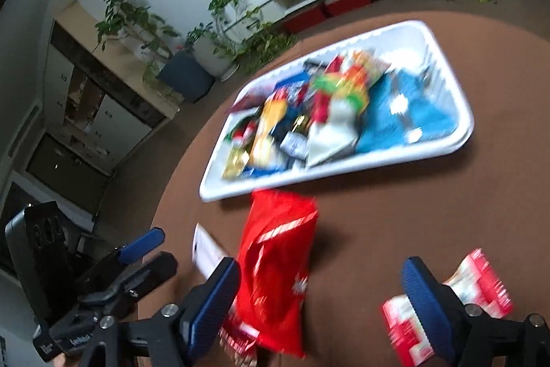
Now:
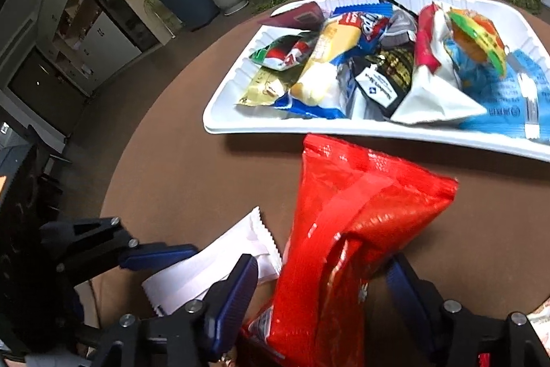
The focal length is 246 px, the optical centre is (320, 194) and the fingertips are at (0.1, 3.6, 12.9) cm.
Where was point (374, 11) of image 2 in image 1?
[299, 80]
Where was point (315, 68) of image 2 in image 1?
[259, 142]
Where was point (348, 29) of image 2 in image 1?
[277, 105]
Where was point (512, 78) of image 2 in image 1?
[385, 101]
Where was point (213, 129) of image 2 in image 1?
[206, 198]
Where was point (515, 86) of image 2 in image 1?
[387, 107]
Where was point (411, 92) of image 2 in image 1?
[308, 145]
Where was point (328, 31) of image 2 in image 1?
[266, 109]
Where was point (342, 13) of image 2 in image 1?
[276, 90]
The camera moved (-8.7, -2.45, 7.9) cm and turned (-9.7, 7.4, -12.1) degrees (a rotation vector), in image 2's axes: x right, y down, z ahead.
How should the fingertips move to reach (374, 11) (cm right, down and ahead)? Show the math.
Same point in image 1: (299, 80)
Lens distortion: too large to triangulate
Depth by eye ≈ 20.2 cm
Right of the camera ≈ 5.6 cm
Down from the camera ≈ -19.2 cm
From the fingertips = (right, down, depth) - fingertips = (5.6, -19.2, 20.2) - (0.1, 3.6, 12.9) = (5.5, -22.8, 7.3) cm
Between the fingers? no
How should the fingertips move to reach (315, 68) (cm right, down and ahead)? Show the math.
Same point in image 1: (259, 142)
Lens distortion: large, but it mostly cancels out here
With the camera's turn undone = (259, 142) rotated by (9.7, -7.4, 12.1) degrees = (238, 77)
Parallax in x = 238 - 315 = -77 px
Pixels from centre = 238 - 320 = -82 px
Depth = (focal length * move right - pixels from centre * move ahead) / parallax = (246 * (-8.7) - (-82) * 7.9) / (-77) = (-2140.2 - (-647.8)) / (-77) = -1492.4 / (-77) = 19.4 cm
Right of the camera ≈ -0.5 cm
Down from the camera ≈ -10.9 cm
From the fingertips = (right, down, depth) - fingertips = (-0.5, -10.9, 19.4) - (0.1, 3.6, 12.9) = (-0.6, -14.5, 6.5) cm
Between the fingers? no
